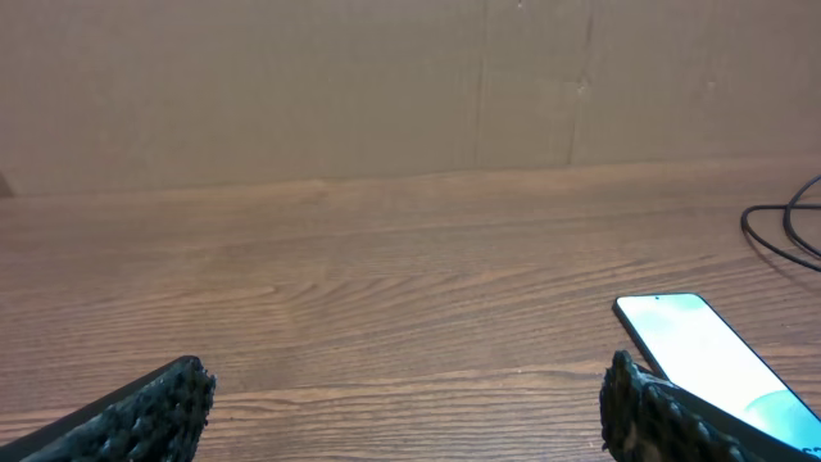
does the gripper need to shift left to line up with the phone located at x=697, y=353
No

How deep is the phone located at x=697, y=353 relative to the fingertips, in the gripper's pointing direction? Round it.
0.16 m

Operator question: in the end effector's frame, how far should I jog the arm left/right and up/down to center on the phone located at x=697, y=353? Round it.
Right by 0.21 m / down by 0.14 m

